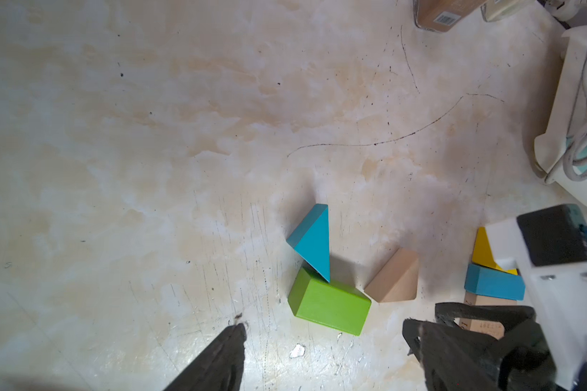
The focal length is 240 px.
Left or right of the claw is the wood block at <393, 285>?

Right

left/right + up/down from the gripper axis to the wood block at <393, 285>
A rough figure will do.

6 centimetres right, 7 centimetres down

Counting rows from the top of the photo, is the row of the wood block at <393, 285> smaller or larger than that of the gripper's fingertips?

Smaller

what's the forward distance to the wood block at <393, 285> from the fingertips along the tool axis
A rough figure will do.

10 centimetres

